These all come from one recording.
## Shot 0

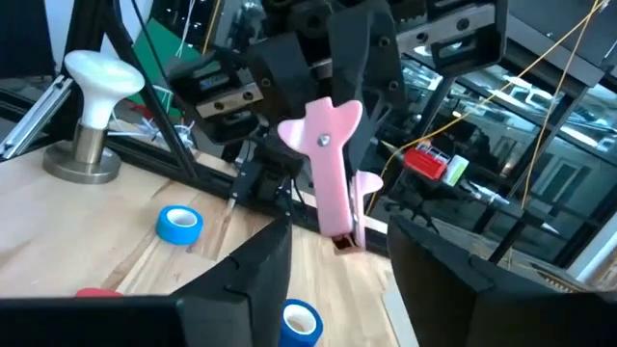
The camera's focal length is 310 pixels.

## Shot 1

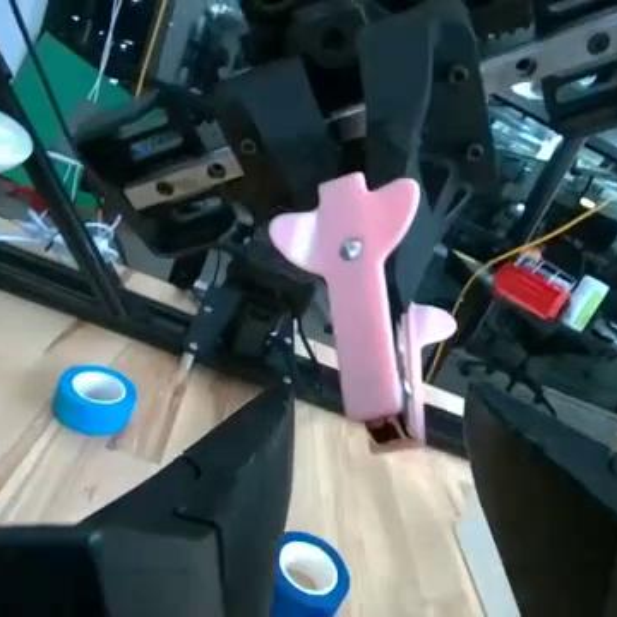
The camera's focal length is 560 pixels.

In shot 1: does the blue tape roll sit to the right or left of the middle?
left

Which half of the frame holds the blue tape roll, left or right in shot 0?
left

